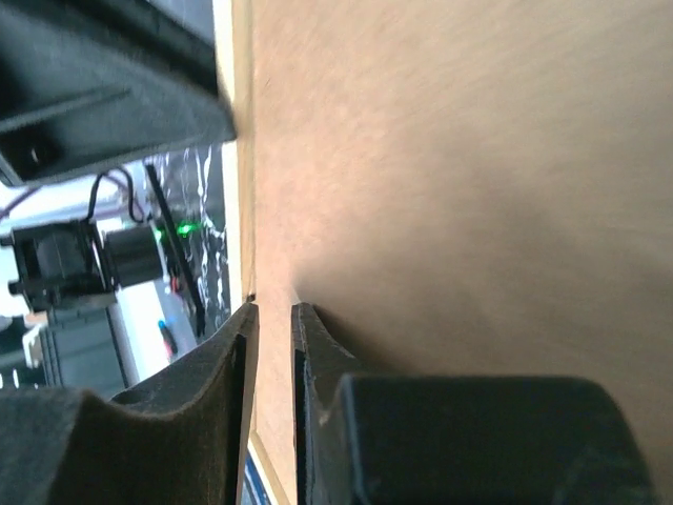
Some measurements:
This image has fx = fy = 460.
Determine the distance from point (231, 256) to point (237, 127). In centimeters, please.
Between point (231, 256) and point (237, 127), the distance is 6.6cm.

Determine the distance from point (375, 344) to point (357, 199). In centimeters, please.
Between point (375, 344) and point (357, 199), the distance is 3.7cm.

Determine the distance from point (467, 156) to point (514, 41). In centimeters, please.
Between point (467, 156) and point (514, 41), the distance is 1.8cm.

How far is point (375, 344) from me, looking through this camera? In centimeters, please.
Point (375, 344) appears at a camera distance of 11.8cm.

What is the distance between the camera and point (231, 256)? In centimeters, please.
The camera is separated from point (231, 256) by 20.0cm.

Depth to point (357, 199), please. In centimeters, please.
Point (357, 199) lies at roughly 10.9cm from the camera.

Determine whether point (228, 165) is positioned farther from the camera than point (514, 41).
Yes

